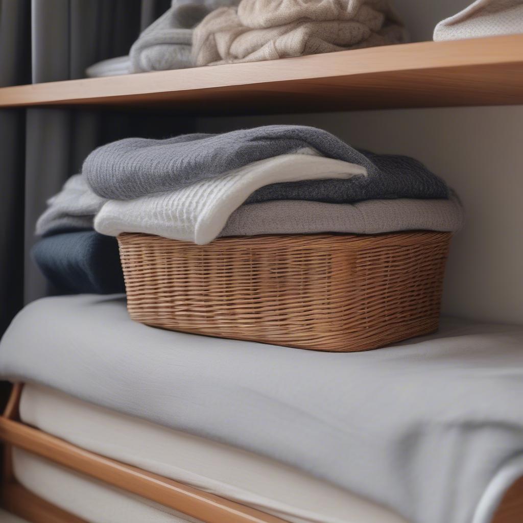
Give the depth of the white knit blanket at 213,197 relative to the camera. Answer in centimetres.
Depth: 117 centimetres.
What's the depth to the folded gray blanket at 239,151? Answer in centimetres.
I'd estimate 116 centimetres.
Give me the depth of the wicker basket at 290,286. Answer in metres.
Somewhere near 1.22 metres.
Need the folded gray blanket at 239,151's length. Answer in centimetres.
Best guess, 40 centimetres.
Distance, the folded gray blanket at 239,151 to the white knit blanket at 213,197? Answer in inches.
It's about 2 inches.
